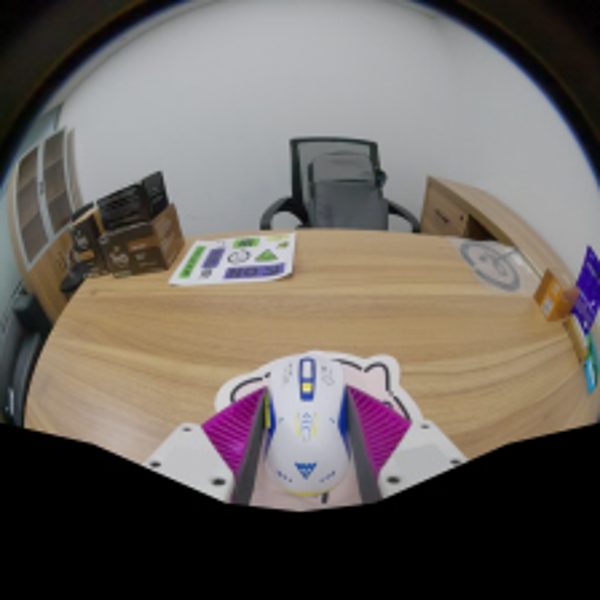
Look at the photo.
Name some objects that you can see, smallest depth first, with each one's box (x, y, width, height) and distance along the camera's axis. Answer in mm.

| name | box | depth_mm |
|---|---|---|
| white cartoon mouse pad | [145, 351, 321, 161] | 73 |
| brown cardboard box | [99, 204, 86, 72] | 331 |
| sticker sheet | [169, 233, 126, 54] | 373 |
| black office chair | [260, 137, 161, 96] | 887 |
| wooden drawer cabinet | [421, 188, 48, 48] | 927 |

